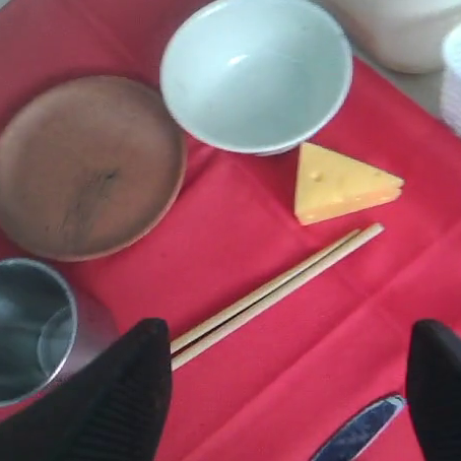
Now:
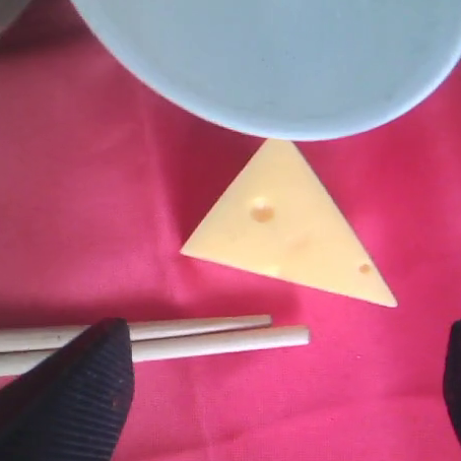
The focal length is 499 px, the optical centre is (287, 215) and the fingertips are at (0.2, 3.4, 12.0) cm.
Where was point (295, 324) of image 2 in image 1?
[371, 224]
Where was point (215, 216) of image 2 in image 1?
[298, 191]
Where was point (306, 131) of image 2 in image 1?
[310, 128]
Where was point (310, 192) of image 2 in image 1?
[331, 157]
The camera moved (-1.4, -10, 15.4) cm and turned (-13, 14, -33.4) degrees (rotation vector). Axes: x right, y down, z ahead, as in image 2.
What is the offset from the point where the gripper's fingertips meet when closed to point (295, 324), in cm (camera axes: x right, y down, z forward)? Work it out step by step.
Same point in image 1: (371, 224)
Lens distortion: small
With the camera's turn undone = (371, 224) rotated by (13, -14, 33.4) degrees = (269, 126)
Shift in y = 126 - 324 = -198 px
Pixels from centre = 126 - 215 = -89 px
Depth = (focal length × move down - pixels from centre × move ahead) / shift = (499 × (-10) - (-89) × 15.4) / (-198) = (-4990 - (-1370.6)) / (-198) = -3619.4 / (-198) = 18.3 cm
Right of the camera = (x - centre x) × depth / focal length = (295 - 287) × 18.3 / 499 = 0.3 cm
Down from the camera = (y - centre y) × depth / focal length = (324 - 215) × 18.3 / 499 = 4.0 cm
From the fingertips = (right, down, depth) - fingertips = (0.3, 4.0, 18.3) - (0.2, 3.4, 12.0) = (0.1, 0.6, 6.3) cm
Between the fingers? no
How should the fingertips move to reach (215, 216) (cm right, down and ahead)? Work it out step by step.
Same point in image 1: (298, 191)
Lens distortion: small
With the camera's turn undone = (298, 191) rotated by (13, -14, 33.4) degrees = (225, 53)
Shift in y = 53 - 216 = -163 px
Pixels from centre = 53 - 215 = -162 px
Depth = (focal length × move down - pixels from centre × move ahead) / shift = (499 × (-10) - (-162) × 15.4) / (-163) = (-4990 - (-2494.8)) / (-163) = -2495.2 / (-163) = 15.3 cm
Right of the camera = (x - centre x) × depth / focal length = (215 - 287) × 15.3 / 499 = -2.2 cm
Down from the camera = (y - centre y) × depth / focal length = (216 - 215) × 15.3 / 499 = 0.0 cm
From the fingertips = (right, down, depth) - fingertips = (-2.2, 0.0, 15.3) - (0.2, 3.4, 12.0) = (-2.4, -3.4, 3.3) cm
Between the fingers? no
